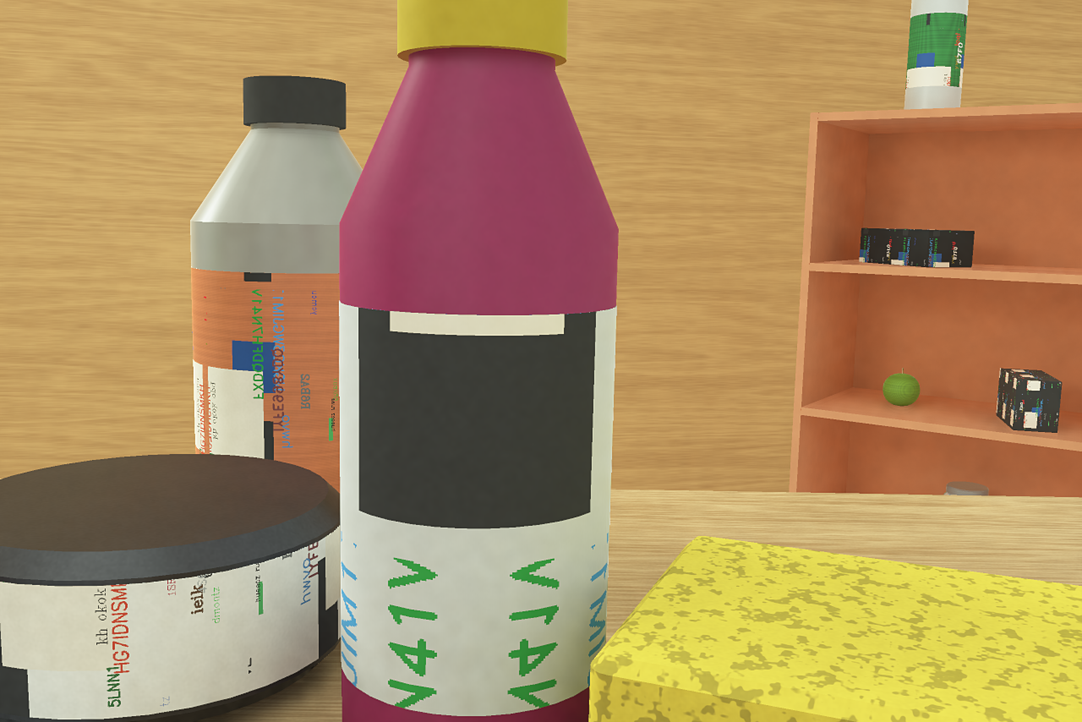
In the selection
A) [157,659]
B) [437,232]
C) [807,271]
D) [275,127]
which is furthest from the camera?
[807,271]

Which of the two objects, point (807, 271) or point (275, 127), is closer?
point (275, 127)

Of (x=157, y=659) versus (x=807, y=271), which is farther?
(x=807, y=271)

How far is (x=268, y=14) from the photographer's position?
2377 mm

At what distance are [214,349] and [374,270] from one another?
142mm

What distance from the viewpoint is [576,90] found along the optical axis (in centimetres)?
253.1

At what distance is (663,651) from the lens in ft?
0.493

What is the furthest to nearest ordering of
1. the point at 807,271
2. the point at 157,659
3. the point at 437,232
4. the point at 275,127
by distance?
the point at 807,271 > the point at 275,127 > the point at 157,659 > the point at 437,232

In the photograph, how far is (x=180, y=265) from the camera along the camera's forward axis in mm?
2419

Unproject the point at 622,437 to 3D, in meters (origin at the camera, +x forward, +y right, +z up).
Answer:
(2.679, 0.211, -0.198)

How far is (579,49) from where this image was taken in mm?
2518

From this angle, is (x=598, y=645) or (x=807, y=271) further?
(x=807, y=271)

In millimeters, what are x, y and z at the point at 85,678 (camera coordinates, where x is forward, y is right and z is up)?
(186, -82, -57)

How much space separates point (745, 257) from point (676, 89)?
18.18 inches

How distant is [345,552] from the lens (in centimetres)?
18.5

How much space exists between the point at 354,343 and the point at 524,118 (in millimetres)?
47

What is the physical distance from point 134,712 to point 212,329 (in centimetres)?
13.1

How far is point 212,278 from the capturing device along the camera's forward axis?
29.3 cm

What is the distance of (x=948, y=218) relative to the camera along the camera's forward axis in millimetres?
1925

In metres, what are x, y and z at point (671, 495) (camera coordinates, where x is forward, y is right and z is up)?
(0.374, 0.047, -0.048)

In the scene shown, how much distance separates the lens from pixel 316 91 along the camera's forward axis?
0.979 feet

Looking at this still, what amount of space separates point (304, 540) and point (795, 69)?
2632mm

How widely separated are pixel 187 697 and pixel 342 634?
0.031 meters
